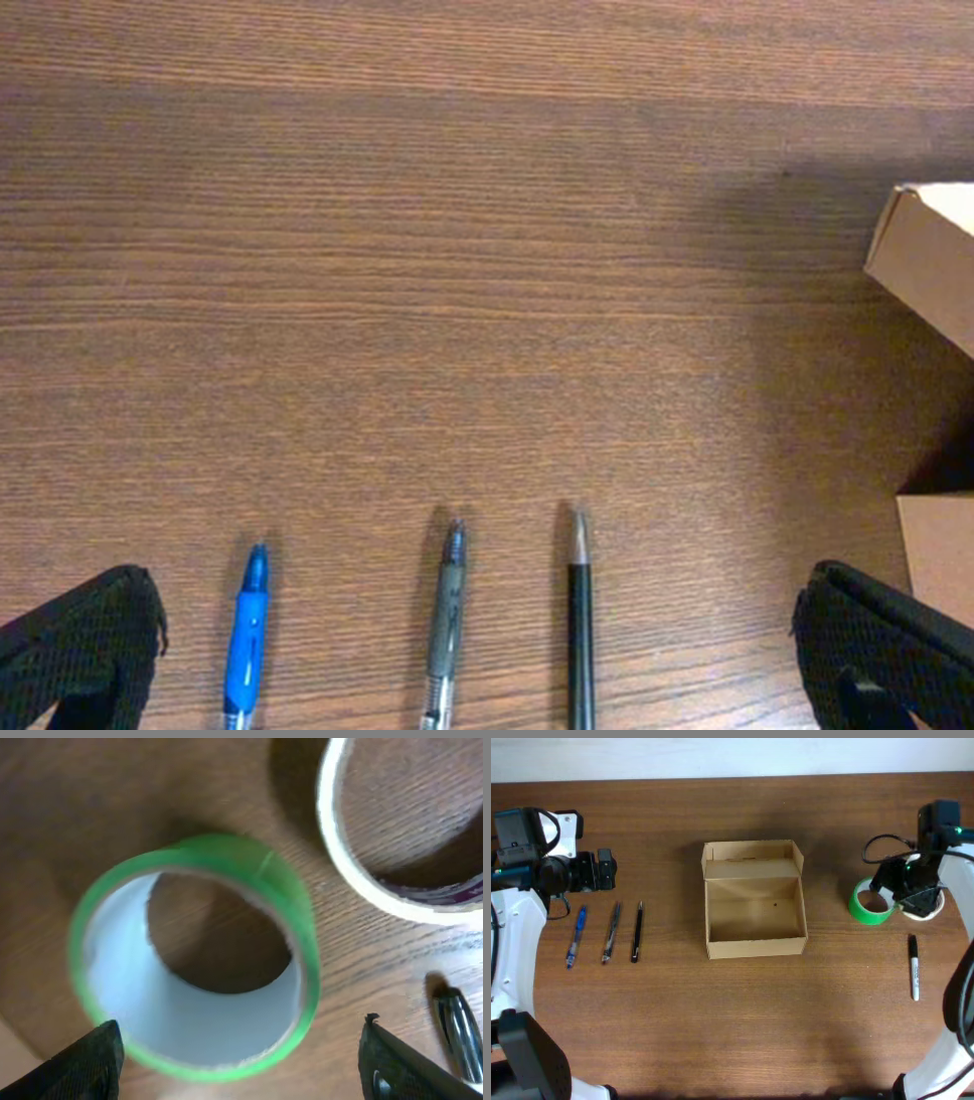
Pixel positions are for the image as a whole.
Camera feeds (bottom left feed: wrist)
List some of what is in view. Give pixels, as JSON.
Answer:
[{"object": "green tape roll", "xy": [224, 852]}]

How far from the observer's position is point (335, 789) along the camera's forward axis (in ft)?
0.354

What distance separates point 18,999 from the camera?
198 mm

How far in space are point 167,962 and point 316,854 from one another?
92mm

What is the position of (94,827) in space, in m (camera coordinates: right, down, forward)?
(-0.068, -0.043, 0.151)

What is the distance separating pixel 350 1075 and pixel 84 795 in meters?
0.195

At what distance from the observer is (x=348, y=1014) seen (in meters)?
0.164

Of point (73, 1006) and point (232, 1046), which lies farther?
point (73, 1006)

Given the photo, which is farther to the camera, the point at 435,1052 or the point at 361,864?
the point at 435,1052

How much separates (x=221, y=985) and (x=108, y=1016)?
0.061m

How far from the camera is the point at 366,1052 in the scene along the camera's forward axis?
0.294ft

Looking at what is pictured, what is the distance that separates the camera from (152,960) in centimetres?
16.6

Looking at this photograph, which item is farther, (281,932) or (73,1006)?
(73,1006)

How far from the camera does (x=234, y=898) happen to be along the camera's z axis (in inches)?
5.98

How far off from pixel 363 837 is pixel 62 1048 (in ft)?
0.702

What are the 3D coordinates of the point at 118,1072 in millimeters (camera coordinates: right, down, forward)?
(-35, 44, 92)

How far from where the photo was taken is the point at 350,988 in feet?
0.522

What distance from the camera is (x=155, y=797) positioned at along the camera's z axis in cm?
14.1
